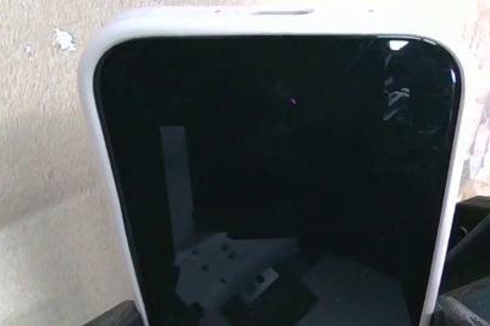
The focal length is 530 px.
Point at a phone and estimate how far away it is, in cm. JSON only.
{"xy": [274, 116], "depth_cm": 10.2}
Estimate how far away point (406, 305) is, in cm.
13.2
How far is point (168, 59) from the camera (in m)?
0.09
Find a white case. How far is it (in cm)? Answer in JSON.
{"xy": [150, 22], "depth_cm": 9.2}
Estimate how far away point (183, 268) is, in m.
0.12
